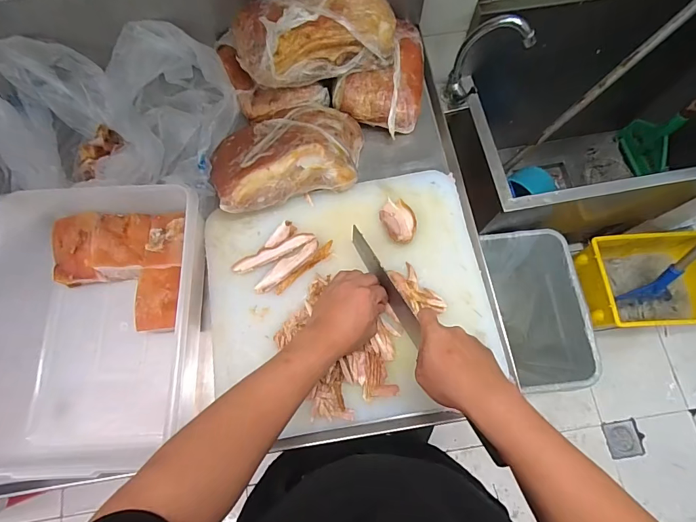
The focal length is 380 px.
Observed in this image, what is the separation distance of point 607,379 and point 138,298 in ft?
4.661

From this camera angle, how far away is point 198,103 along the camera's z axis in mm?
631

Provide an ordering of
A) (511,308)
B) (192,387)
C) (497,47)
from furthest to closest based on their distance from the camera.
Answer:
1. (511,308)
2. (497,47)
3. (192,387)

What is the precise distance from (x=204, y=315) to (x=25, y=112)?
1.468 feet

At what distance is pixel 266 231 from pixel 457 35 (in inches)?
24.78

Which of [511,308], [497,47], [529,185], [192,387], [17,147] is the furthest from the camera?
[511,308]

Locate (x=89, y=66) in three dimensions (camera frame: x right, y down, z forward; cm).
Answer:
(-40.5, -30.5, 59.9)

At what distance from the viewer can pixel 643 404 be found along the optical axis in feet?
4.116

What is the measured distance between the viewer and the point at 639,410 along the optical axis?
1.248m

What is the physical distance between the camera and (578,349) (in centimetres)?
92.0

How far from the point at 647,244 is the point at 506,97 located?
0.640 meters

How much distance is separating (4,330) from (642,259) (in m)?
1.605

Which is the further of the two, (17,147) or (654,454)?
(654,454)

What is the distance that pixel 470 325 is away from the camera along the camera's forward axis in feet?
1.752

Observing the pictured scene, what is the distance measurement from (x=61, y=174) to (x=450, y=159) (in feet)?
2.037

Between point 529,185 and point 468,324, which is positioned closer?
point 468,324

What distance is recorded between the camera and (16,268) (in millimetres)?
517

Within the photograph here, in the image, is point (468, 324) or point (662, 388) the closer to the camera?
point (468, 324)

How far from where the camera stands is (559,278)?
0.966m

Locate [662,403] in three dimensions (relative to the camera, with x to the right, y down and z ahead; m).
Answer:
(1.031, 0.468, 1.253)

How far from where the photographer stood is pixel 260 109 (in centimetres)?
61.9

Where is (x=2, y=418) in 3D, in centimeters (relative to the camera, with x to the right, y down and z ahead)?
(-44.2, 20.1, 48.8)

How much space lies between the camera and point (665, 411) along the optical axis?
4.080ft
